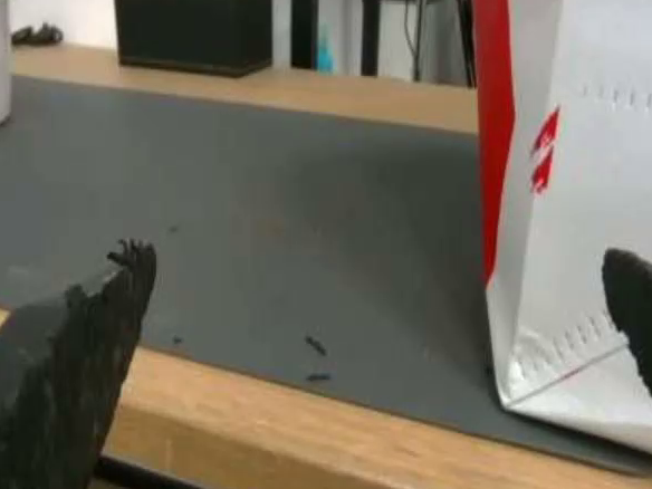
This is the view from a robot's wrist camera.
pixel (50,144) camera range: 51.7 centimeters.
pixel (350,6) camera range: 151.4 centimeters.
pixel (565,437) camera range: 21.5 centimeters.
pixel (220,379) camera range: 24.7 centimeters.
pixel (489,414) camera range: 22.7 centimeters.
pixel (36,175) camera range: 45.2 centimeters.
